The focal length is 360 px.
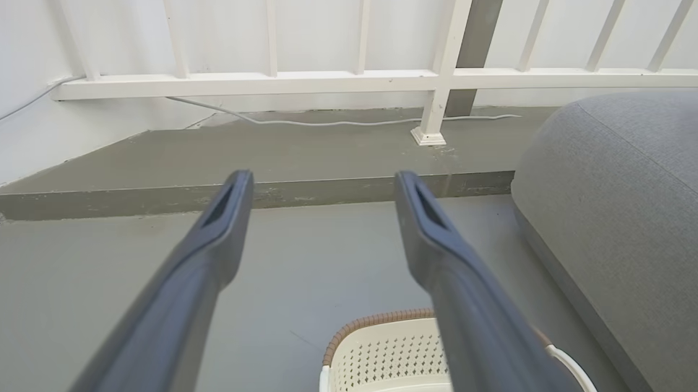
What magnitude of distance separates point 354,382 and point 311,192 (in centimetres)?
39.1

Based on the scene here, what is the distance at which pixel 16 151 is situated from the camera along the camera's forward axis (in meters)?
0.64

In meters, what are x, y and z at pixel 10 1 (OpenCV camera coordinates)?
(-0.596, -0.341, 0.510)

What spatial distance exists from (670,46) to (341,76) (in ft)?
2.66

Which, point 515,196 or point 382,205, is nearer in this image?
point 515,196

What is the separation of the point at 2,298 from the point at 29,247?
11.8 centimetres

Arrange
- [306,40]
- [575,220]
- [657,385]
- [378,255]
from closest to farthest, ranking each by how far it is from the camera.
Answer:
1. [657,385]
2. [575,220]
3. [378,255]
4. [306,40]

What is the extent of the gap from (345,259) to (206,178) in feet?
1.14

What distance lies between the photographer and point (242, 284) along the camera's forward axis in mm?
647

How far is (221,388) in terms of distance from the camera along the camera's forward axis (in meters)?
0.52

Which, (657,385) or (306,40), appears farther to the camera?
(306,40)

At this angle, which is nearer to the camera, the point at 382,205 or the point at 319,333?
the point at 319,333

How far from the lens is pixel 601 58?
86.2 centimetres

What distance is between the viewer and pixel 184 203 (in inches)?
29.36

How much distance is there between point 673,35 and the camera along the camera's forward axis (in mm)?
855

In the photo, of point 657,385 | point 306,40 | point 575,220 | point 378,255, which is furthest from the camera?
point 306,40

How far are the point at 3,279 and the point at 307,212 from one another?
604 mm

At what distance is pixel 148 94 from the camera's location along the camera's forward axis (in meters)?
0.69

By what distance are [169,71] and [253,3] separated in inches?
11.18

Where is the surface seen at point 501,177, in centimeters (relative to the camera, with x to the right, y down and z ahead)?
(35.6, -4.5, 86.9)

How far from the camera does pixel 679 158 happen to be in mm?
470

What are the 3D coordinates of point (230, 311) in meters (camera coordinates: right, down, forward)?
(-0.206, 0.200, 0.608)

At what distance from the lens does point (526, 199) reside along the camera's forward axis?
68.3 cm
